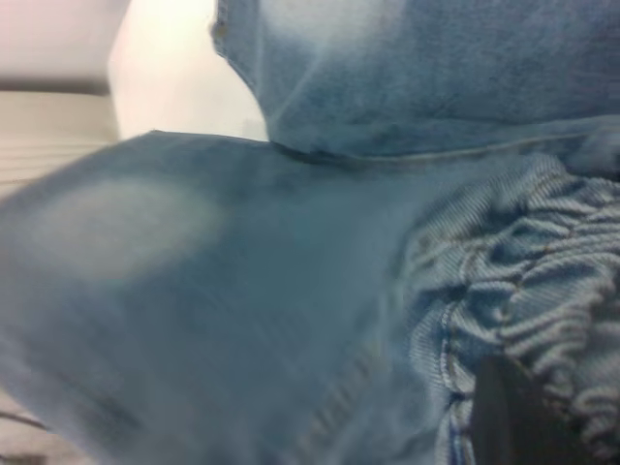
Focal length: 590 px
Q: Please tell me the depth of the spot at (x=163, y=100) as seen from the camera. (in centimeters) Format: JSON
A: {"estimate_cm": 72.1}
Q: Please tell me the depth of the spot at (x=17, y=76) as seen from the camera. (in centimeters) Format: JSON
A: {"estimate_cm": 94.9}
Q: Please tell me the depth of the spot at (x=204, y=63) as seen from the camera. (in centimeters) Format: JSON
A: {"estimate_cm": 59.5}
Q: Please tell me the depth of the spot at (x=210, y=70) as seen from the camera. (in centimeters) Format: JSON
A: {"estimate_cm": 58.6}
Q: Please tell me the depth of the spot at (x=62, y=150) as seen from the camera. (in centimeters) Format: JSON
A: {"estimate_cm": 97.2}
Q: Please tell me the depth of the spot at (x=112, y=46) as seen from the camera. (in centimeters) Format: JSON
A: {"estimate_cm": 94.5}
